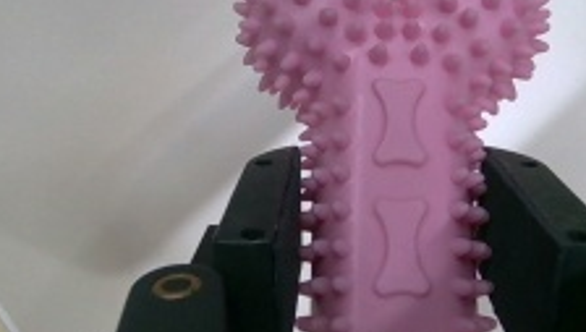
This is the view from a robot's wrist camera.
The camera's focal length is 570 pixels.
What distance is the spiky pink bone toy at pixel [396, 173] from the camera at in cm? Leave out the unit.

7.8

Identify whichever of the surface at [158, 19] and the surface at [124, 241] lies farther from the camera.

surface at [124, 241]

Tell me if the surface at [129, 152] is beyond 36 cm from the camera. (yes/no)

no

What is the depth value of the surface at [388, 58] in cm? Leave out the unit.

8.3

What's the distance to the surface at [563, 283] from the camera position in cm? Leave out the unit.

6.7

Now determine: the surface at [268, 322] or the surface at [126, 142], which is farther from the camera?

surface at [126, 142]

